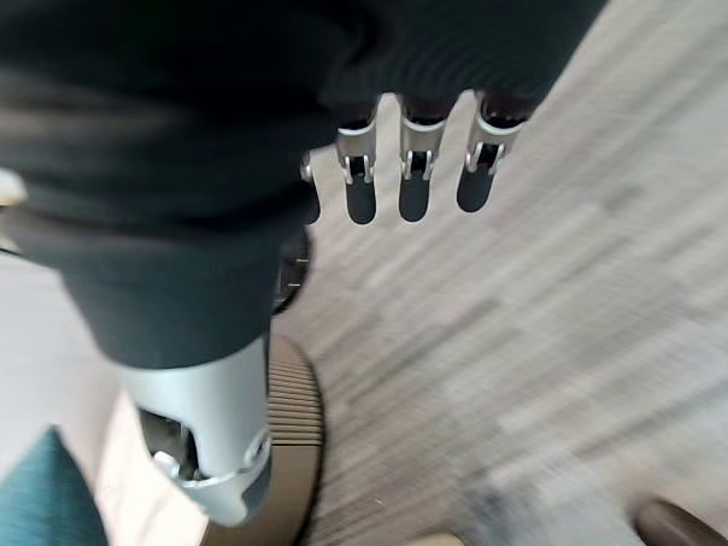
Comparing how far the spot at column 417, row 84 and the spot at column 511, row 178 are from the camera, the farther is the spot at column 511, row 178.
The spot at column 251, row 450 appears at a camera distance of 7 cm.
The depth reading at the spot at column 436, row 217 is 82 cm.
